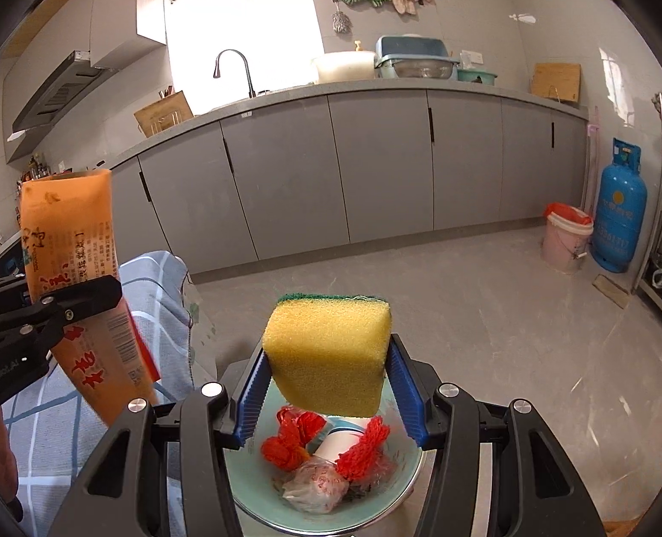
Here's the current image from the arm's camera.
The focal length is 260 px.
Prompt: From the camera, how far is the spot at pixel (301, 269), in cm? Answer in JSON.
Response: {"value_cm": 122.7}

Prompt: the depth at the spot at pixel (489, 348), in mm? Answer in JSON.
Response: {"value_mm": 684}

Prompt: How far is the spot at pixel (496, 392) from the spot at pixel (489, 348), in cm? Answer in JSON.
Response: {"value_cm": 16.1}

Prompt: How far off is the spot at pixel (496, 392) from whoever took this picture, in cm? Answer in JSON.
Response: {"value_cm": 55.6}

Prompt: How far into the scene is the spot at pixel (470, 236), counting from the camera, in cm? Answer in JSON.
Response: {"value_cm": 123.4}

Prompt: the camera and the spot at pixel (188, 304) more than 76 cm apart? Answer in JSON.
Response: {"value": false}

